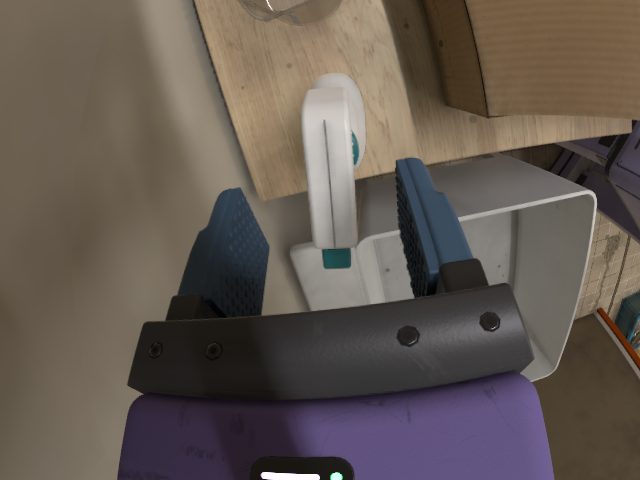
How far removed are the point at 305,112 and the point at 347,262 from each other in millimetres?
83

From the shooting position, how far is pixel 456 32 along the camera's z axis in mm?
243

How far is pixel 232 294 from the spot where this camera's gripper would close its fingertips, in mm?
53

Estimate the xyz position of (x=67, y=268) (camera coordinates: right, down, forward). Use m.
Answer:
(-0.149, 0.017, 0.145)

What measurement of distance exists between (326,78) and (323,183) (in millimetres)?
162

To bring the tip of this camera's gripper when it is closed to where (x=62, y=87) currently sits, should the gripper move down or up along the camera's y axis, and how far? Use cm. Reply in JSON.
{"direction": "up", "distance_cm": 9.0}

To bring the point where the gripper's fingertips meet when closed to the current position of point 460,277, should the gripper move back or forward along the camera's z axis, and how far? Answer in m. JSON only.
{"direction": "back", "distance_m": 0.059}

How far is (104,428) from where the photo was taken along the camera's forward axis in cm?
13.6

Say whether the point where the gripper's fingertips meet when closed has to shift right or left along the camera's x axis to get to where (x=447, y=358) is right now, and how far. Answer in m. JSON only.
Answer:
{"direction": "right", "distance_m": 0.023}

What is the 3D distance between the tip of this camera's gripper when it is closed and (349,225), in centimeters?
3.5

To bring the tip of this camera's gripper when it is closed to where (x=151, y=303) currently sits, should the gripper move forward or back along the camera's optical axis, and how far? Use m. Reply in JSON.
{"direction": "forward", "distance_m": 0.084}

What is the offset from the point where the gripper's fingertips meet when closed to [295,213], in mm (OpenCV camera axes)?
(-57, -46, 580)

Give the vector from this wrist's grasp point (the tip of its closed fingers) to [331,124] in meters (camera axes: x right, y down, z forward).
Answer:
(0.003, -0.041, 0.011)

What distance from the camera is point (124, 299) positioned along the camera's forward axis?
18.8cm

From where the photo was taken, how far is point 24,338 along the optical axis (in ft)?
0.344

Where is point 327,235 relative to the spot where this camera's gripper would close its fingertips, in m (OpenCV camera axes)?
(0.002, 0.011, 0.035)

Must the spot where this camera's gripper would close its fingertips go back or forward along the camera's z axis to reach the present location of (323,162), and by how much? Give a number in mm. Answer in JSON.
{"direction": "forward", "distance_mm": 19}

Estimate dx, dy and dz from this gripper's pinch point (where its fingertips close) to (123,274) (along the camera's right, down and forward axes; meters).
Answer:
(-0.140, 0.038, 0.062)

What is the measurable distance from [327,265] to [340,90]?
0.097 metres

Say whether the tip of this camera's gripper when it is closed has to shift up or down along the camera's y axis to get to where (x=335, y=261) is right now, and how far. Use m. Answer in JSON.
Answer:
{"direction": "down", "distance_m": 0.025}
